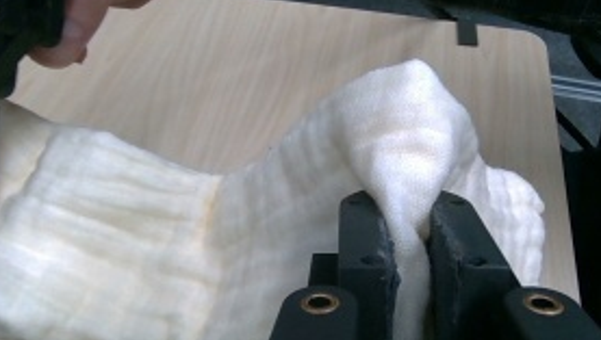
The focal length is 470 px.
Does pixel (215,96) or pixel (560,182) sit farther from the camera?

pixel (215,96)

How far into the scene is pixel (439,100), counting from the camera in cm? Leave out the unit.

12.4

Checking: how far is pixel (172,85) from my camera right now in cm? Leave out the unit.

46.2

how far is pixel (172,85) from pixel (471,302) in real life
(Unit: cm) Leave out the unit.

42.7

